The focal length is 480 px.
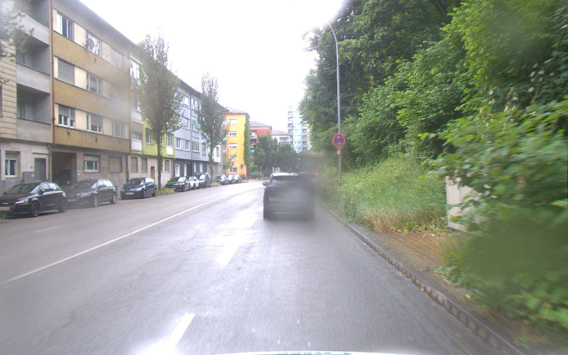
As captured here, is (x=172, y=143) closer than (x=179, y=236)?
No

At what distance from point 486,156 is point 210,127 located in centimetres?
6013

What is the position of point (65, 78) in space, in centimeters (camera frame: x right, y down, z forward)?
(-1505, -616, 3227)

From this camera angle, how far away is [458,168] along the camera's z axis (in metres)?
5.64

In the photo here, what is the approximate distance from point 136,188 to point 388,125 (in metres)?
18.5

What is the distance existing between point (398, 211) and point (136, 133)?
1518 inches

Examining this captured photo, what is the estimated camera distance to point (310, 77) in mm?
38058

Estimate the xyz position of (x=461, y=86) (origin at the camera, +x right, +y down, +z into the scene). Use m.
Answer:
(5.67, -2.74, 15.63)

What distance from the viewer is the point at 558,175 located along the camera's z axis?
390 centimetres

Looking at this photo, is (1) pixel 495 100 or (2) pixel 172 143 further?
(2) pixel 172 143

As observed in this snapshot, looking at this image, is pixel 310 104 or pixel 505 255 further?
pixel 310 104

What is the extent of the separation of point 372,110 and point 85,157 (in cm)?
2173

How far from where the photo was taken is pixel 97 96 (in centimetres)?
3709

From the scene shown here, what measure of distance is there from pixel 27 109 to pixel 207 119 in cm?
3688

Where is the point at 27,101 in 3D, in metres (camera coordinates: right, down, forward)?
(-16.15, -4.34, 29.48)

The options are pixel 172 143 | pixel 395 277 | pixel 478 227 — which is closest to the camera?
pixel 478 227

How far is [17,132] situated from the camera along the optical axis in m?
26.2

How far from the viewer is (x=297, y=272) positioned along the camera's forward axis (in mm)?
7804

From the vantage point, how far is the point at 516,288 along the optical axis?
480 cm

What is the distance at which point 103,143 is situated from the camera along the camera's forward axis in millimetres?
38195

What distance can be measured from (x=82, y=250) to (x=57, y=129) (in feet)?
77.7

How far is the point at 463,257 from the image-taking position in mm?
6310

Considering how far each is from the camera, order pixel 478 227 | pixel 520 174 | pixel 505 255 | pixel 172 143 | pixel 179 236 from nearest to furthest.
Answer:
pixel 520 174
pixel 505 255
pixel 478 227
pixel 179 236
pixel 172 143
